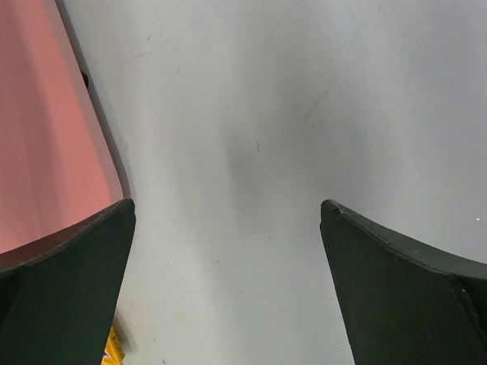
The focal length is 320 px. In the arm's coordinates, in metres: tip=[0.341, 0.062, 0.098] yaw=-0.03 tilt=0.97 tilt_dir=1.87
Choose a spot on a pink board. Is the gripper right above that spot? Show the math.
Pink board: pixel (38, 166)
Where the gripper would land: (277, 195)
Error right in the image ≈ -0.208 m
Error up in the image ≈ 0.023 m
Image right, in the arm's axes = (cos(yaw), sin(yaw)) = (cos(-0.03), sin(-0.03)) = (1.000, -0.030)
Image up, in the arm's axes = (-sin(yaw), cos(yaw)) = (0.030, 1.000)
Move = error right × image right + error up × image up = -0.208 × (1.000, -0.030) + 0.023 × (0.030, 1.000) = (-0.207, 0.029) m
Target = tip + move = (0.341, 0.062) + (-0.207, 0.029) = (0.134, 0.091) m
Distance to move = √((-0.207)² + 0.029²) = 0.209 m
Lined up (within 0.02 m)? 0.209 ≥ 0.02, so no
